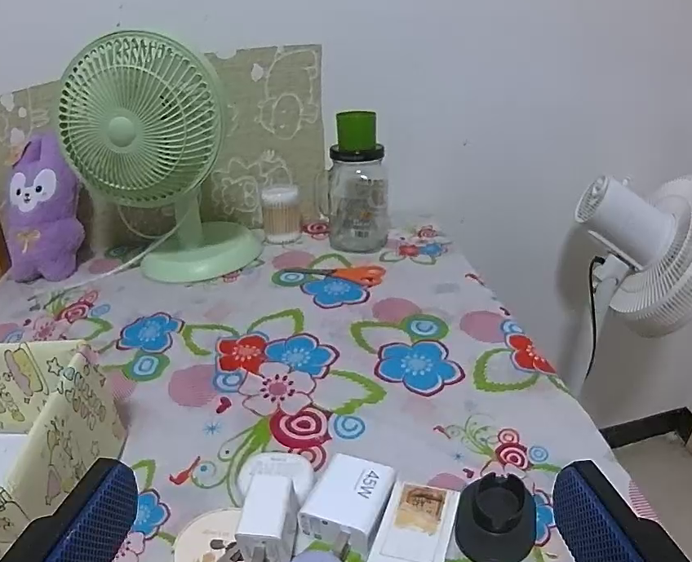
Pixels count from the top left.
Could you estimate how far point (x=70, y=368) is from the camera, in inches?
Point (x=70, y=368) sits about 11.8 in away.
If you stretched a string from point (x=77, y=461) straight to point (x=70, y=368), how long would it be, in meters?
Approximately 0.063 m.
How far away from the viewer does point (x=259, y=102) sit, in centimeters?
Point (x=259, y=102) sits about 71.5 cm away.
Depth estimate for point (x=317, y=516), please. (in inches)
It's roughly 11.0 in from the lens.
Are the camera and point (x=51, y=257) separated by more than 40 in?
no
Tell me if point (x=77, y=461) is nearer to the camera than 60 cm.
yes
